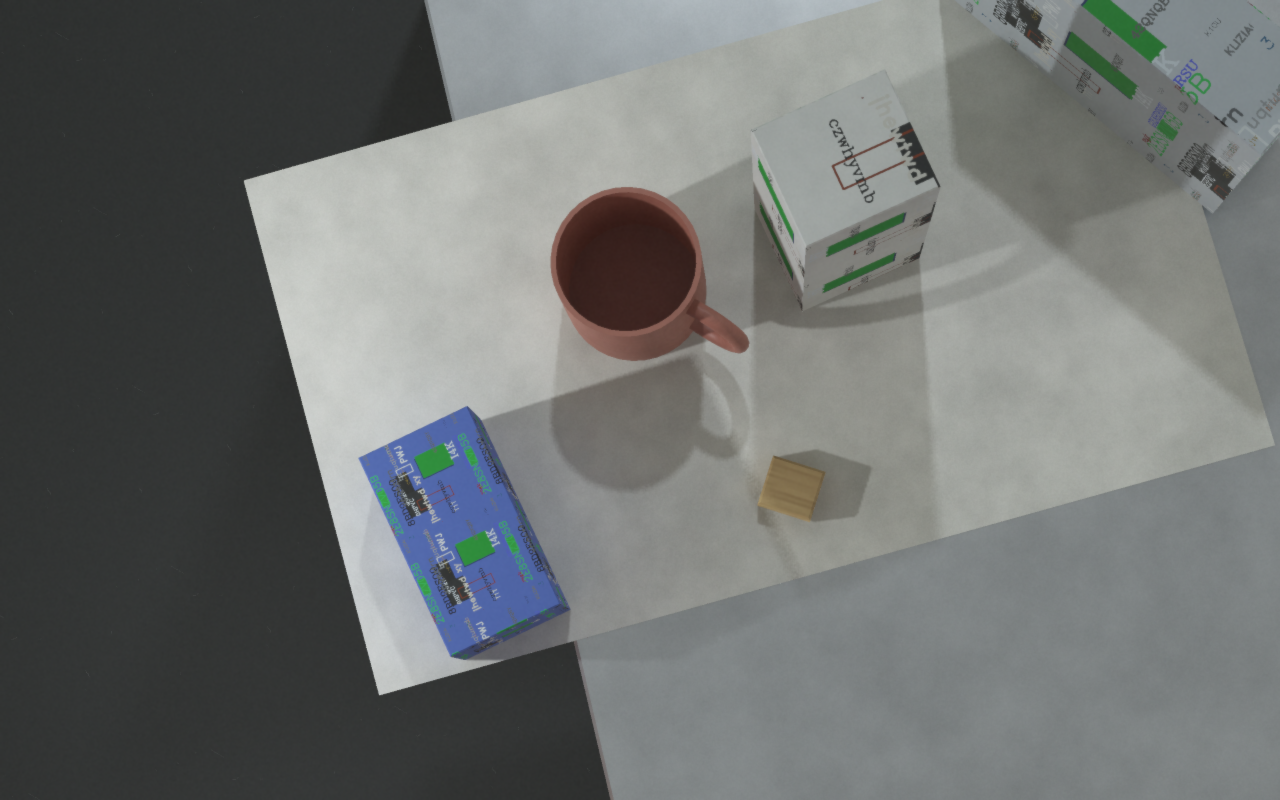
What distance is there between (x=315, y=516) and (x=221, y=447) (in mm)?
108

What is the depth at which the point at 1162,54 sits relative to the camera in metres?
1.512

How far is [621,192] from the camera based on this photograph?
1.585 m

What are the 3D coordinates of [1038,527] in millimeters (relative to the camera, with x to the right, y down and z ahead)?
(229, 73, 1658)

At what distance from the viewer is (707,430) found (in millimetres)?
1673

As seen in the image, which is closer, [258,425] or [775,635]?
[775,635]

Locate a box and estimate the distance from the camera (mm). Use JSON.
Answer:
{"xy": [464, 534], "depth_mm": 1596}

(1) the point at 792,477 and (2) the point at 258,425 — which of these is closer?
(1) the point at 792,477

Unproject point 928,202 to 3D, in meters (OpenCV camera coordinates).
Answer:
(0.149, -0.102, 1.489)

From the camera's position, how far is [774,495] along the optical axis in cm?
165.2

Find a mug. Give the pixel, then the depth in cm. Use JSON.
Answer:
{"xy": [635, 277], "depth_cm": 168.1}

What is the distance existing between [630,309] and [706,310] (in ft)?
0.328

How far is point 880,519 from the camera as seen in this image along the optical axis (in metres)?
1.663

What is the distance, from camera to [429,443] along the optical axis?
5.260ft

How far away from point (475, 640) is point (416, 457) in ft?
0.351

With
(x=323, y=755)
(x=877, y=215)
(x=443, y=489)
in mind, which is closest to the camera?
(x=877, y=215)

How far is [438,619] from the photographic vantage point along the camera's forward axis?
1.592m

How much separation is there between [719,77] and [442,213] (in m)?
0.181

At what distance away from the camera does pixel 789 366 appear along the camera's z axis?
65.95 inches
